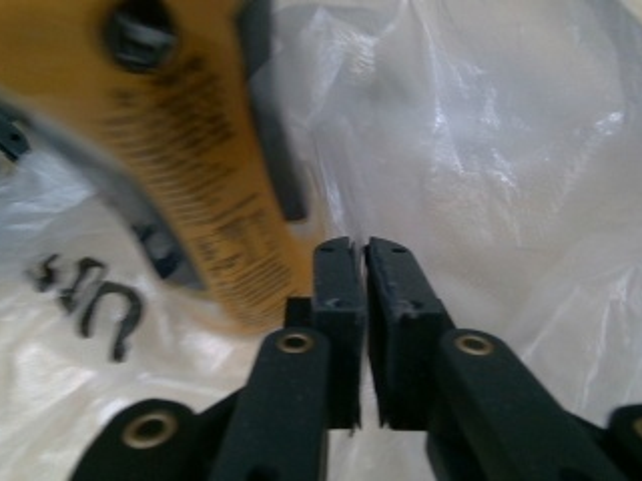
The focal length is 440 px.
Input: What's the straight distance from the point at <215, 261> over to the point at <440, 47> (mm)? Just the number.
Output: 164
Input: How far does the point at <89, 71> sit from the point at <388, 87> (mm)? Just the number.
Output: 162
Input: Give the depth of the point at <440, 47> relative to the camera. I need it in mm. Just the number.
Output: 211
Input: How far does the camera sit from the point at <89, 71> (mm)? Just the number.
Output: 59
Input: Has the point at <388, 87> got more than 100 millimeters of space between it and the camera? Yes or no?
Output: Yes
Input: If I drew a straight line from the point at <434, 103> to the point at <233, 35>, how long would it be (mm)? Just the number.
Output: 147
